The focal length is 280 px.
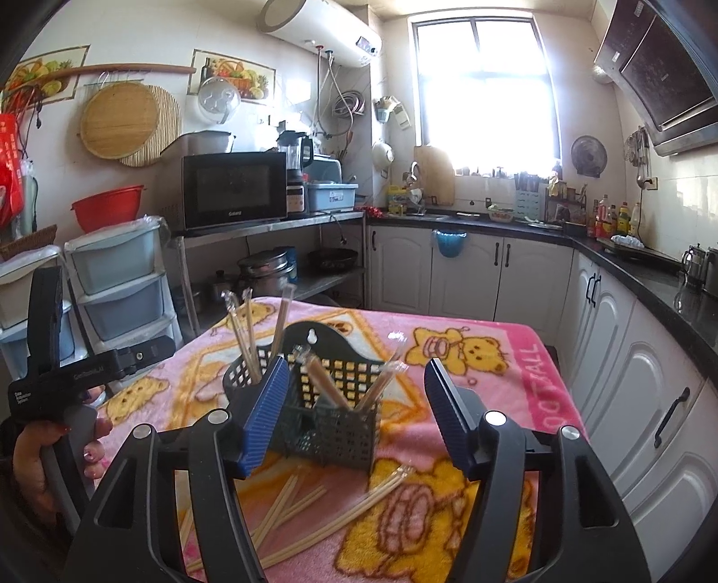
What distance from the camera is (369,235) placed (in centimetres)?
172.9

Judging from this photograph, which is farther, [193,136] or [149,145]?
[149,145]

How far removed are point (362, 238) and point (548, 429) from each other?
154.3 cm

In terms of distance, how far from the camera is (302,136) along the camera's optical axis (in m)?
1.141

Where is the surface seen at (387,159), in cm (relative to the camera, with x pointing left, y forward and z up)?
(-23.4, 186.0, 100.4)

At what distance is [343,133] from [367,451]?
2.010 m

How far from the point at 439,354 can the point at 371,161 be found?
1693 millimetres

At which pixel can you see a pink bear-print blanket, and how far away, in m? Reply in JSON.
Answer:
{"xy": [493, 358], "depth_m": 0.491}

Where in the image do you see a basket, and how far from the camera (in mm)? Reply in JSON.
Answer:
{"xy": [327, 422], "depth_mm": 261}

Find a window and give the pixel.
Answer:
(485, 90)

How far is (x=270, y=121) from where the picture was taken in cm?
133.5

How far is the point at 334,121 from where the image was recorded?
68.14 inches

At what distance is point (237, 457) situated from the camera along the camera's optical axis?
0.065m

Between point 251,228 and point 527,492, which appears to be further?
point 251,228

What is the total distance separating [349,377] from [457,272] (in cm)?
133.2

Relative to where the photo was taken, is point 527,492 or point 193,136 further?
point 193,136

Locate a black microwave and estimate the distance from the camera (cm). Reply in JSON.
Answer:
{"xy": [234, 189], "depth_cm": 84.4}

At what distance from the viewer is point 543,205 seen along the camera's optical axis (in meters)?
1.513

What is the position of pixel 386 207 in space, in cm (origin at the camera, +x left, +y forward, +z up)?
(-23.5, 209.5, 69.1)

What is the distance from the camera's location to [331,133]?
69.56 inches

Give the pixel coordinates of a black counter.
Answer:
(628, 265)

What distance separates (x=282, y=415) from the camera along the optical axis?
0.898ft

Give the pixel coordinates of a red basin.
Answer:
[105,208]
